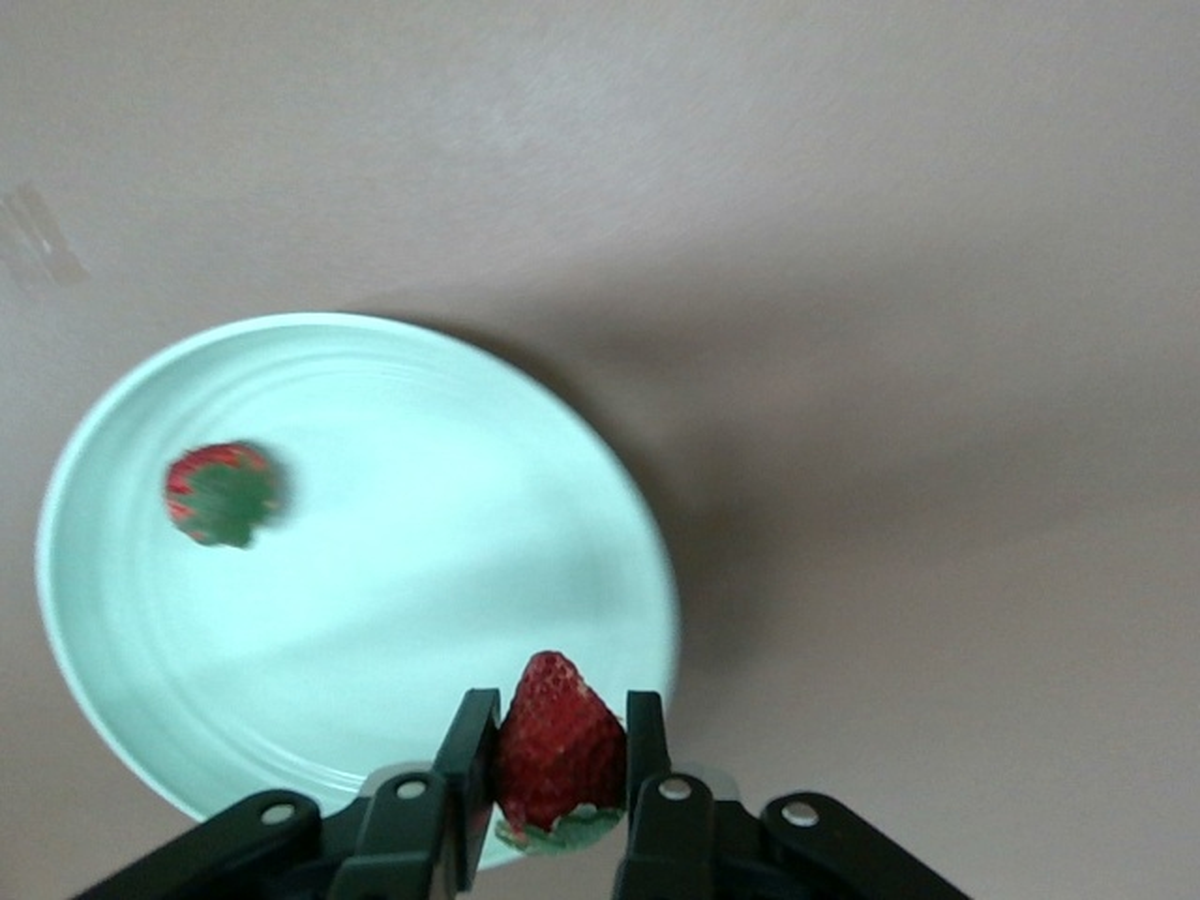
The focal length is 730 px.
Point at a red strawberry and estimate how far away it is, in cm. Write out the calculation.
Position in the image: (557, 750)
Edge pixels: (559, 653), (559, 850)
Apparent span = 850 - 653 = 197 px
Real span ≈ 3.8 cm
Depth = focal length × real span / apparent span = 730 × 3.8 / 197 = 14.1 cm
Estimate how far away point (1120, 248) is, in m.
0.208
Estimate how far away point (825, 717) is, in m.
0.258
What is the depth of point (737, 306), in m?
0.217
